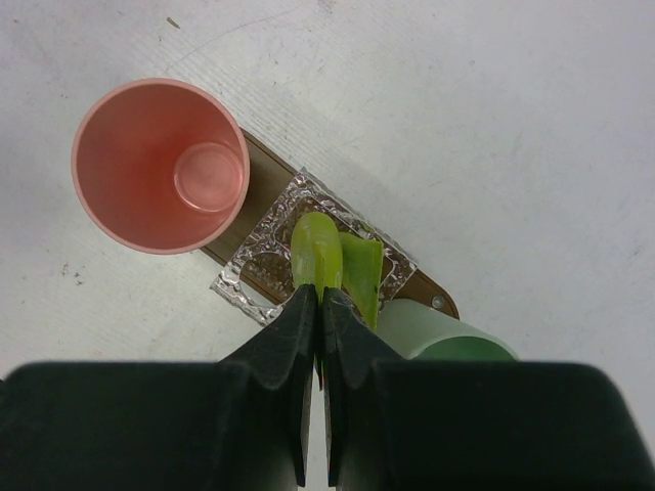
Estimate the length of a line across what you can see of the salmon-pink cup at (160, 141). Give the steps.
True size ≈ 8.5 cm
Edges: (160, 79), (160, 253)
Size in the image = 253 - 79 = 174 px
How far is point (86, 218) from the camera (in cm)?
34.6
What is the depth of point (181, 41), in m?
0.336
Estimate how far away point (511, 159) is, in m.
0.375
